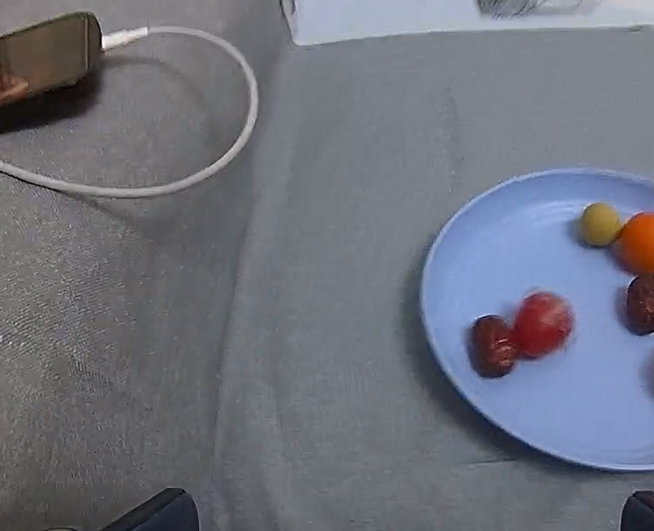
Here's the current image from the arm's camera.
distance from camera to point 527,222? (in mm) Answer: 373 mm
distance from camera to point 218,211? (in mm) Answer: 348 mm
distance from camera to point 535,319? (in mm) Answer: 309 mm
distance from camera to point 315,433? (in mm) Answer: 318 mm
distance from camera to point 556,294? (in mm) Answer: 314 mm
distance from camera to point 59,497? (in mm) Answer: 197 mm
